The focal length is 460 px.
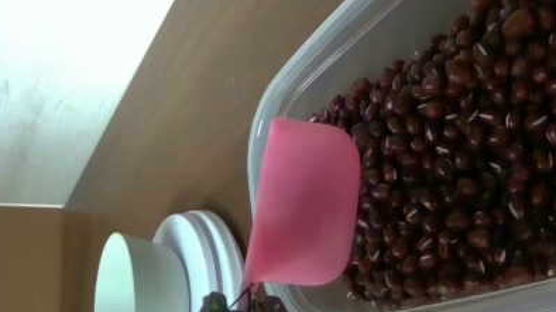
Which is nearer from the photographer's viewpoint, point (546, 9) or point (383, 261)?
point (546, 9)

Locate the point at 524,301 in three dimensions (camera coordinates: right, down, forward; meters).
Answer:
(0.057, 0.034, 0.109)

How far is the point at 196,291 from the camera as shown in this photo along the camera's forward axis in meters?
0.335

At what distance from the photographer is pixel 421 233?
0.166m

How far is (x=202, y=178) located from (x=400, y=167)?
0.955 feet

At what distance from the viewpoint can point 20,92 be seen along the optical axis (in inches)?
27.28

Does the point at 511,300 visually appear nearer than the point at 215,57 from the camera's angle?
Yes

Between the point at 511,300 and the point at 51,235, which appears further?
the point at 51,235

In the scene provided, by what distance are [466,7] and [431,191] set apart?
6.5cm

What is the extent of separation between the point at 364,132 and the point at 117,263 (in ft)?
0.944

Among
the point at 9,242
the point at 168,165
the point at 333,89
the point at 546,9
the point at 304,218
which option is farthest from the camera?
the point at 9,242

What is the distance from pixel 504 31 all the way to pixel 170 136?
1.424 feet

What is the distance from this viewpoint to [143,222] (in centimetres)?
58.1

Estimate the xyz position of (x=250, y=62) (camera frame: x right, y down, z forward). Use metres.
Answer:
(-0.024, -0.078, 0.384)

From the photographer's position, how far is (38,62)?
0.638 metres

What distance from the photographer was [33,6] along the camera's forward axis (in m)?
0.542

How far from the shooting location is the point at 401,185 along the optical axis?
17.4 cm

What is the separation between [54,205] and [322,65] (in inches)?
43.85

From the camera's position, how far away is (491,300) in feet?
0.380

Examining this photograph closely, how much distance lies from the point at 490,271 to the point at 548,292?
4.5 centimetres

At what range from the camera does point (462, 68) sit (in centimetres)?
15.8

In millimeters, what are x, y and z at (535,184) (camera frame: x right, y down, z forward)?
(78, 9, 143)

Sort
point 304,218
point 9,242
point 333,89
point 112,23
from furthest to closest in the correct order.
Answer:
point 9,242 > point 112,23 > point 333,89 > point 304,218
